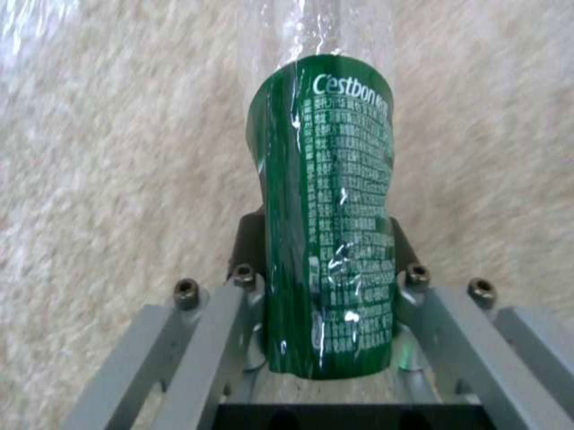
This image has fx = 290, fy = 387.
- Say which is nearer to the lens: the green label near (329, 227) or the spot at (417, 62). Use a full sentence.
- Comparing how far the green label near (329, 227) and the spot at (417, 62) are from the camera, the nearer is the green label near (329, 227).
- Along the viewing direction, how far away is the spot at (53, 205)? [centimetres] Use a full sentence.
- From the lens, the spot at (53, 205) is about 16.0 centimetres away.
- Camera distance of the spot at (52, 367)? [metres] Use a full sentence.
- From the viewpoint of this photo, the spot at (52, 367) is 0.150 metres away.
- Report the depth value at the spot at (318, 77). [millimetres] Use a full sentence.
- The spot at (318, 77) is at a depth of 91 millimetres.
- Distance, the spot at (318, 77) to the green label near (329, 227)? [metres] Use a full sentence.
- distance from the spot at (318, 77) to the green label near (329, 227) is roughly 0.036 metres
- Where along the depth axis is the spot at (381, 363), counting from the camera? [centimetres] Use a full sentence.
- In this image, the depth of the spot at (381, 363) is roughly 8.7 centimetres.
